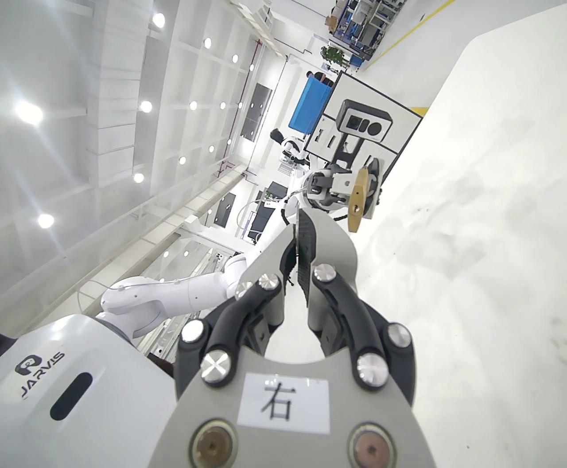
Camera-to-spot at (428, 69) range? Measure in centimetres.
211 centimeters.
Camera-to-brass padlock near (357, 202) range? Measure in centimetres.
19 centimeters.
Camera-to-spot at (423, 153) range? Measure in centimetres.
44 centimeters.
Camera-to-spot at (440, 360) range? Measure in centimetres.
24 centimeters.
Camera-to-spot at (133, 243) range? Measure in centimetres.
434 centimeters.
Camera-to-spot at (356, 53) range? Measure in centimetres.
458 centimeters.
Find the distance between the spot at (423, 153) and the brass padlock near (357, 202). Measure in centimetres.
36 centimeters.
